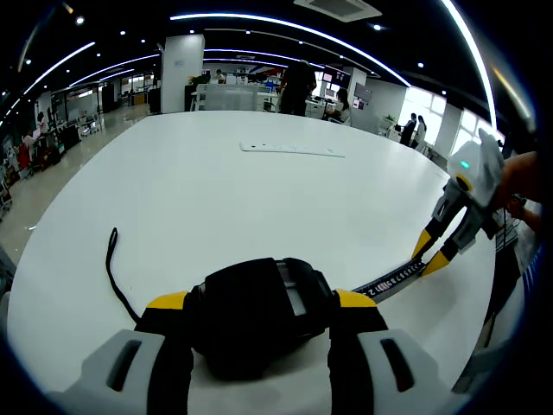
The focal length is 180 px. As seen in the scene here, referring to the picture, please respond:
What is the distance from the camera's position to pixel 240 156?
1.218 ft

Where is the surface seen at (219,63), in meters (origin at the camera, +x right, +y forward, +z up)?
(-1.756, 4.662, 5.165)

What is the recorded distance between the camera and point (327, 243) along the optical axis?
0.211 m

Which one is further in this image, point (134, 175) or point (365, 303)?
point (134, 175)

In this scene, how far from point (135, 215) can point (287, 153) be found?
13.67 inches

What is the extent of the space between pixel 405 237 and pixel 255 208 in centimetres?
25.1

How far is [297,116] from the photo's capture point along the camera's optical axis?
949mm

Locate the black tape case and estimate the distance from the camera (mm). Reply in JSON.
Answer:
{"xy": [251, 333], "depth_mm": 60}

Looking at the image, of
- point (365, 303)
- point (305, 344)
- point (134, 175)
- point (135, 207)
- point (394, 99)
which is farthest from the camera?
point (394, 99)

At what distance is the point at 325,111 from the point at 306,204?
3.395 m

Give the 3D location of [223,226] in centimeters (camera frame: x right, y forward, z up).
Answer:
(-5.3, 20.7, -1.9)

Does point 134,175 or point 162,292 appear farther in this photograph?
point 134,175

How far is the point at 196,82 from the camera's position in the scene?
2.553 meters

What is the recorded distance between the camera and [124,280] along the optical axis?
0.127 meters

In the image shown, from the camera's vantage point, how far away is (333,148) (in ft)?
1.748

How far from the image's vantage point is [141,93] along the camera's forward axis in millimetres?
3678

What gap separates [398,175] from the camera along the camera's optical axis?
1.591ft

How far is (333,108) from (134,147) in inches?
137.94
